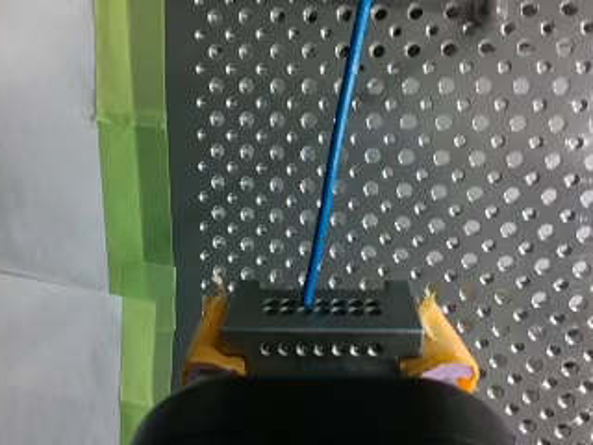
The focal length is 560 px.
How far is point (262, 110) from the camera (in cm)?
34.4
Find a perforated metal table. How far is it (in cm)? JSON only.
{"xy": [569, 230], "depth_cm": 31.3}
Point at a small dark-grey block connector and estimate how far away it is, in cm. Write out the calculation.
Position in the image: (327, 316)
Edge pixels: (223, 328), (421, 328)
Apparent size = 421 - 223 = 198 px
Actual size ≈ 4.0 cm
Depth = focal length · actual size / apparent size = 560 · 4.0 / 198 = 11.3 cm
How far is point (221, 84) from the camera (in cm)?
34.7
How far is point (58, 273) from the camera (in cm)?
40.6
